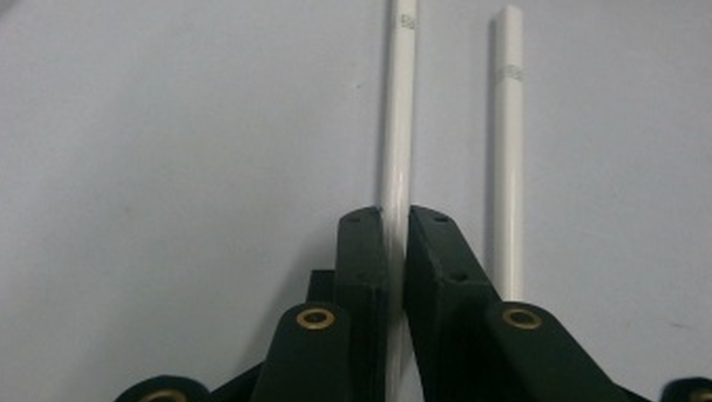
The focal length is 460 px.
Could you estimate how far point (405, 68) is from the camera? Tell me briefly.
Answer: From the viewpoint of this photo, point (405, 68) is 14.1 centimetres away.
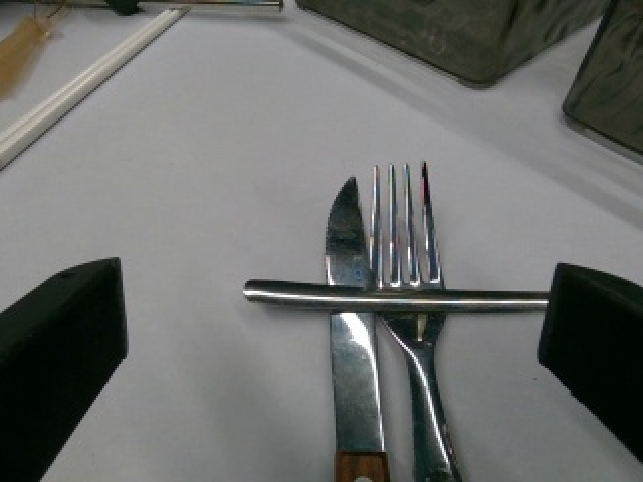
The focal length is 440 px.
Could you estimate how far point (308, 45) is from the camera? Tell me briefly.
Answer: From the viewpoint of this photo, point (308, 45) is 25.1 centimetres away.
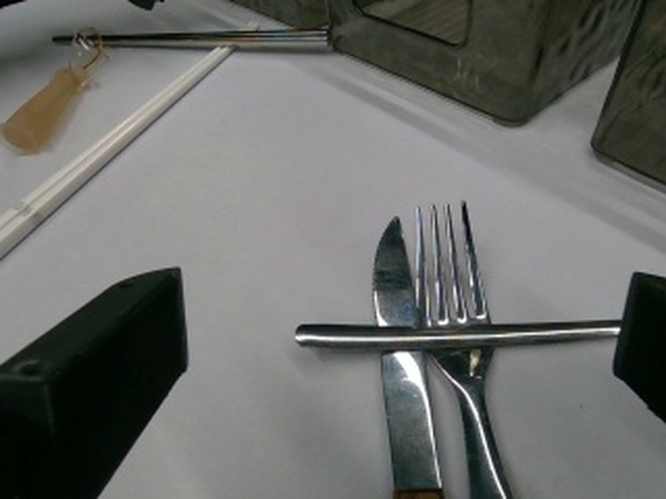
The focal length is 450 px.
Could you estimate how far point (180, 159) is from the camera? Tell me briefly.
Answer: From the viewpoint of this photo, point (180, 159) is 24.4 centimetres away.
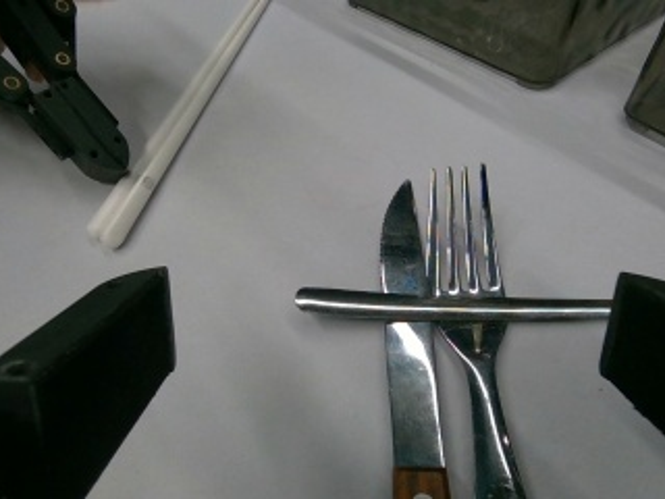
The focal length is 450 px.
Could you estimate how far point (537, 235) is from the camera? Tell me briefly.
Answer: From the viewpoint of this photo, point (537, 235) is 15.6 centimetres away.
